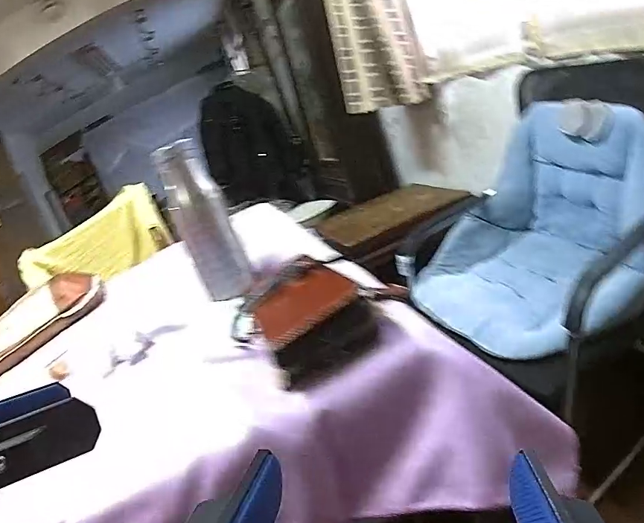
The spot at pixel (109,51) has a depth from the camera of 368.7 centimetres.
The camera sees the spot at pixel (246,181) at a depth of 292.3 centimetres.
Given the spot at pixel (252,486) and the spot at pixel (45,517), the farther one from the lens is the spot at pixel (45,517).
